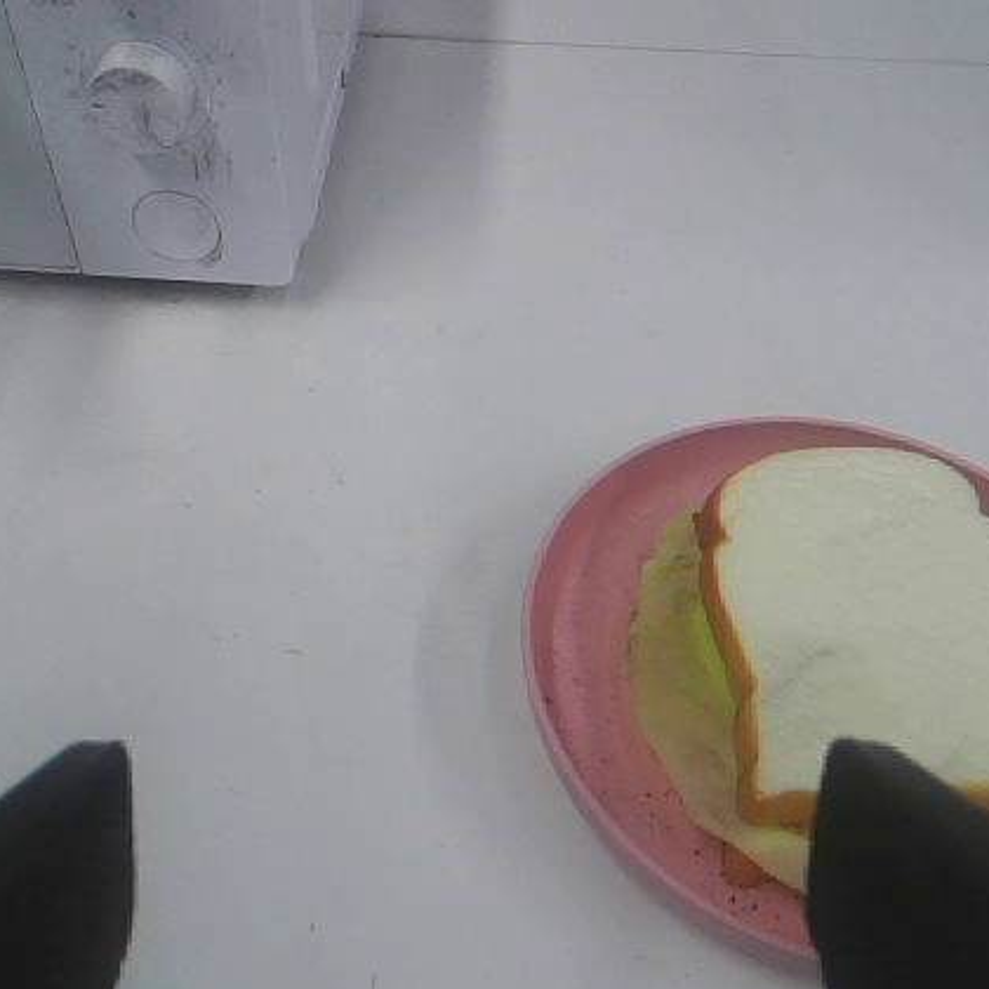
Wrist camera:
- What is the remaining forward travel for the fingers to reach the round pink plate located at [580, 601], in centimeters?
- Estimated 28.1 cm.
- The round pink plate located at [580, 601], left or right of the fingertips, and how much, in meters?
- It's 0.043 m right.
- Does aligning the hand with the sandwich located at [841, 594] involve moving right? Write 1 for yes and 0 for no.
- 1
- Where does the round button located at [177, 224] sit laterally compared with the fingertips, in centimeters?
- 11.6 cm left to line up with the round button located at [177, 224].
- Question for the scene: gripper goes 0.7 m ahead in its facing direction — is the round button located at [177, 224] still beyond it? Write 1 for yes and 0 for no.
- 0
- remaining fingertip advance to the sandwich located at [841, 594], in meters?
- Looks like 0.234 m.
